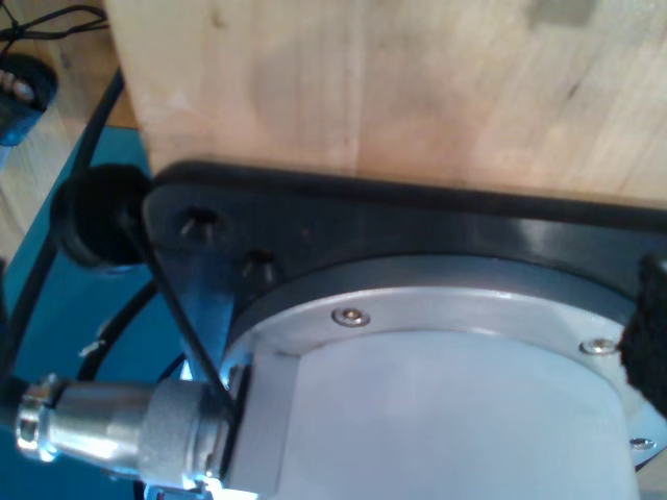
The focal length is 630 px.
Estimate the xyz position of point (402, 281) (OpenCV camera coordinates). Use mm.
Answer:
(14, 6, 128)

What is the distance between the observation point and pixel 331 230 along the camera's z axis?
0.457 ft

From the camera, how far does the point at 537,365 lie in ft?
0.436

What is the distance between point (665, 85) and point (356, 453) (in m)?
0.085

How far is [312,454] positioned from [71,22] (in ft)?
4.256

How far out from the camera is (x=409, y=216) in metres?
0.132

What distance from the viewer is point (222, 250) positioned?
151 millimetres

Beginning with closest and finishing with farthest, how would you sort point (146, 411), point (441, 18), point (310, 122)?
point (441, 18) → point (310, 122) → point (146, 411)

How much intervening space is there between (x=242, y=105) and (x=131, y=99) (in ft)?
0.072

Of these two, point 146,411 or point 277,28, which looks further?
point 146,411

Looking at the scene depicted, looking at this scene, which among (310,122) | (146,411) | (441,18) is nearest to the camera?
(441,18)

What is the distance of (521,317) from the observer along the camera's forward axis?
13.3cm

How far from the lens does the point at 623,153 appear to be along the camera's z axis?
0.118m

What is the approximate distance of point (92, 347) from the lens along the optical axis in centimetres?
22.8

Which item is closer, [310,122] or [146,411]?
[310,122]

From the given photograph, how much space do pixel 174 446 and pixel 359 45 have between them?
0.096m

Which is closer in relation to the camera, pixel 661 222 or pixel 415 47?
pixel 415 47

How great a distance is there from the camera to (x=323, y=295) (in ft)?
0.444

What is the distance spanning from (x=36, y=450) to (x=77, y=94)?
1330mm

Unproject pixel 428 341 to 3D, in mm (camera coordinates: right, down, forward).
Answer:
(21, 18, 133)

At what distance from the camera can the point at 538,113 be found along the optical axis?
113 mm

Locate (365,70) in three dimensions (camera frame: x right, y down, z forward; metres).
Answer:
(0.006, -0.032, 0.111)

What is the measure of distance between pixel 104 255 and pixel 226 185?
0.135 feet
